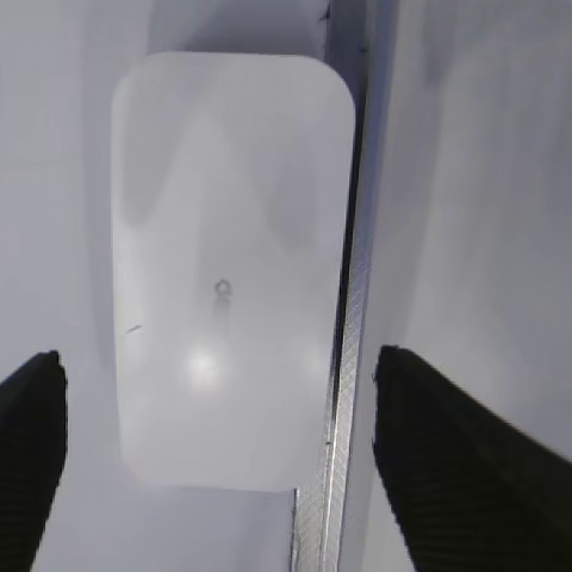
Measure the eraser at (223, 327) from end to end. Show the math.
Actual span ≈ 13.4 cm
Endpoints: (216, 487), (236, 52)
Span in pixels = √((236 − 216)² + (487 − 52)²) = 435 px
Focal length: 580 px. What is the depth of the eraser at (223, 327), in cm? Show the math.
Depth = focal length × actual span ÷ span in pixels = 580 × 13.4 ÷ 435 = 17.9 cm
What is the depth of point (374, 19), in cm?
16.8
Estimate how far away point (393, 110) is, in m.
0.179
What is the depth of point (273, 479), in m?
0.190
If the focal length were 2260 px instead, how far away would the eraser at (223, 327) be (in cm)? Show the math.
Depth = focal length × actual span ÷ span in pixels = 2260 × 13.4 ÷ 435 = 69.6 cm
